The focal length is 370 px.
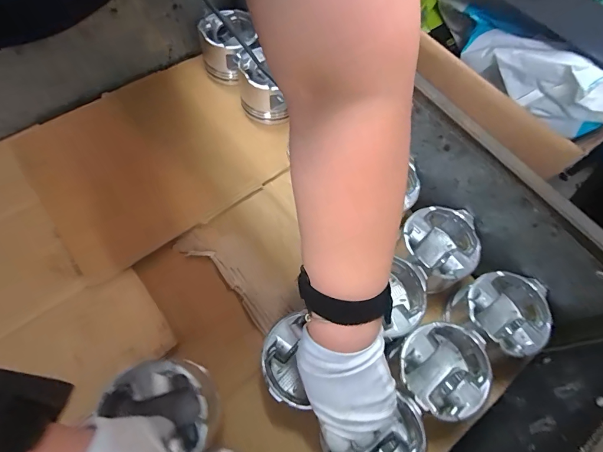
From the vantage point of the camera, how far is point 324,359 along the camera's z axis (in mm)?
317

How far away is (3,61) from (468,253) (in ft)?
2.24

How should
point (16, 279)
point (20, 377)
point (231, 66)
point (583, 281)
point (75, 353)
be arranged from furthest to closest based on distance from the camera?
point (231, 66)
point (16, 279)
point (75, 353)
point (583, 281)
point (20, 377)

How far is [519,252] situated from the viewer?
453mm

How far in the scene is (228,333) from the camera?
479mm

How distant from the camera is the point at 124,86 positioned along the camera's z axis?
66.0 centimetres

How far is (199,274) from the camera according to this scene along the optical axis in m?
0.51

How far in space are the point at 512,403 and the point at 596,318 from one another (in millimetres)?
145

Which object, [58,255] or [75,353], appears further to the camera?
[58,255]

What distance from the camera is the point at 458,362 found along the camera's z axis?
17.84 inches

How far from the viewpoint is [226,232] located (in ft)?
1.73

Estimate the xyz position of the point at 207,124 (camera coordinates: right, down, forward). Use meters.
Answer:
(-0.164, -0.177, 0.643)

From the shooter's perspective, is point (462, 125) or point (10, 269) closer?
point (462, 125)

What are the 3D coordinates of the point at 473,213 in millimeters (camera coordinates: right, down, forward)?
(224, -16, 480)

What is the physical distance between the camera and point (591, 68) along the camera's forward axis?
1.113 feet

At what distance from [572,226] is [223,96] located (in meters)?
0.56

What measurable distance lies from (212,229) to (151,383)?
23.8cm

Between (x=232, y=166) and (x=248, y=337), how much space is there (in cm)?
27.4

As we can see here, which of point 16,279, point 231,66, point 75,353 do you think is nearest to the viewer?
point 75,353

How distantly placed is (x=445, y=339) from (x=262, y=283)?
24.5 cm

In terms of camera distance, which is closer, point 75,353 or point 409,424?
point 409,424

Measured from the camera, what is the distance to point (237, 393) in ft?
1.46

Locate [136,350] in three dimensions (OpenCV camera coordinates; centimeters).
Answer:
(-20.3, 15.4, 45.2)
